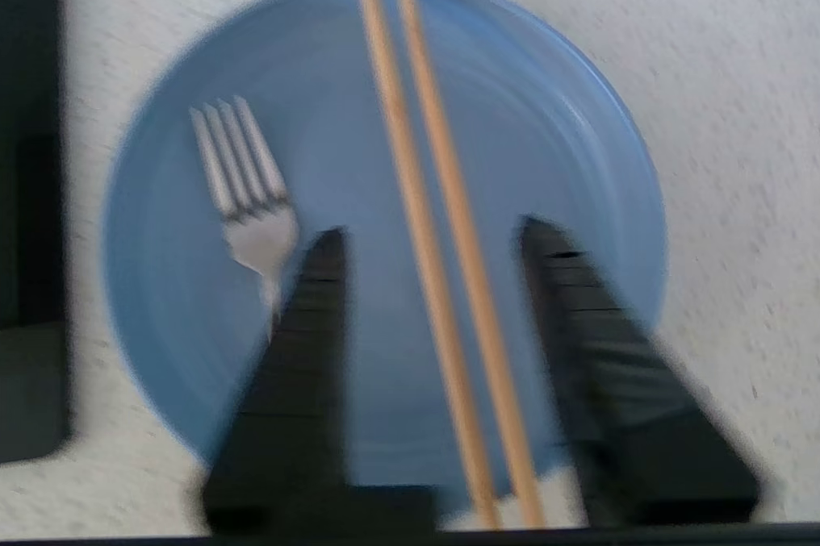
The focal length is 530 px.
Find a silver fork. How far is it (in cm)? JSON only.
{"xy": [246, 182], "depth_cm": 20.7}
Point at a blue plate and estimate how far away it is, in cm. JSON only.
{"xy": [554, 156], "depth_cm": 21.2}
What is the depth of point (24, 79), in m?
0.217
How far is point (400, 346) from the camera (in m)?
0.202
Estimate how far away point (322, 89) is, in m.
0.217
